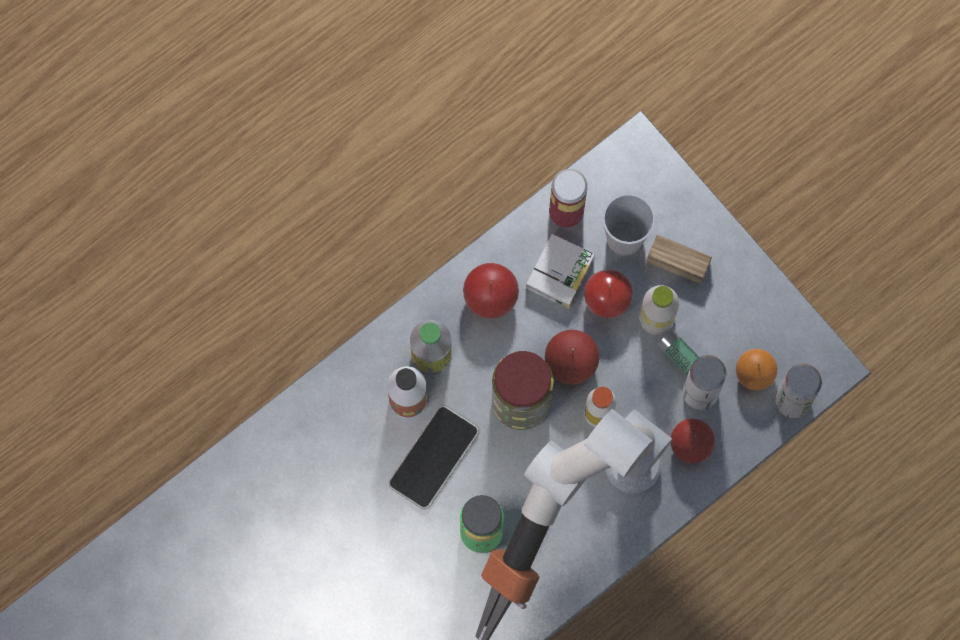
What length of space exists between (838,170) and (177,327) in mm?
1190

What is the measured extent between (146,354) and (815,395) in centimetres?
130.6

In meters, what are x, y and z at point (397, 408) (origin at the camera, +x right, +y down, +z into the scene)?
(-0.121, 0.130, 3.924)

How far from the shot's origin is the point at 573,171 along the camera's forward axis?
12.918ft

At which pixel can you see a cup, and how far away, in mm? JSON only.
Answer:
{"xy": [628, 223], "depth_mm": 4053}

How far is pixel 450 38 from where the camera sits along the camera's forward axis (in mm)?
4769

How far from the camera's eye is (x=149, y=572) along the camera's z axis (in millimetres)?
3920

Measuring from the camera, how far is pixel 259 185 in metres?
4.699

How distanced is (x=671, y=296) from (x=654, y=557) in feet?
2.537

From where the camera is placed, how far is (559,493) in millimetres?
3638

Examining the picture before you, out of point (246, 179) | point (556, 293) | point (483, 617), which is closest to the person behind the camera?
point (483, 617)

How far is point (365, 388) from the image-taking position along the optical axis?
399.1 centimetres

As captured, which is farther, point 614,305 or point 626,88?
point 626,88

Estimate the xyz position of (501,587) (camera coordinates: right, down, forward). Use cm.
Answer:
(3.0, 37.0, 370.2)

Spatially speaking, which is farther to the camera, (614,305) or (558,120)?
(558,120)

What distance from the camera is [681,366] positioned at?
397.7 cm

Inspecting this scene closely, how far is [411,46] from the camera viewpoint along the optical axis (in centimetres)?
476.5

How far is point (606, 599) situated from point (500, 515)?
767 mm
